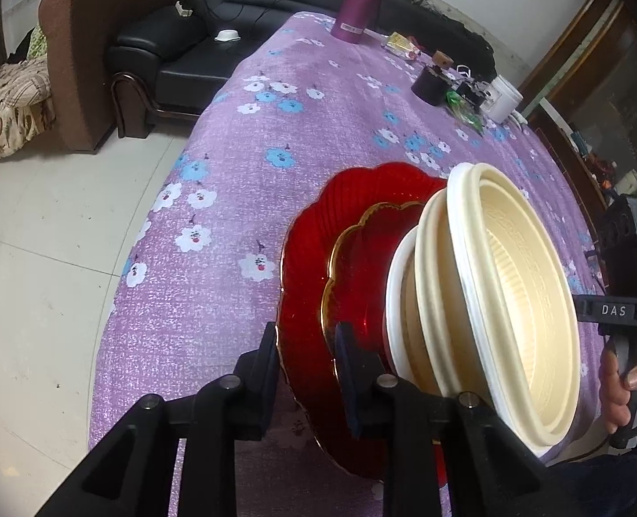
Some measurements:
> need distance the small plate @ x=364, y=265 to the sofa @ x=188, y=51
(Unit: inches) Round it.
51
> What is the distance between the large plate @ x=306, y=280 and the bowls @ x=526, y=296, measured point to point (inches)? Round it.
7
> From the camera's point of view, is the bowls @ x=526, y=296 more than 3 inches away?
Yes
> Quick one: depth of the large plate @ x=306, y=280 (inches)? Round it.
5
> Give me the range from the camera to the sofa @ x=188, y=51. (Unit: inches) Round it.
33
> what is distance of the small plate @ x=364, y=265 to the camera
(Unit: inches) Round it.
5
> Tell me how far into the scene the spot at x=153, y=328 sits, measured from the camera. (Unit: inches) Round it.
5
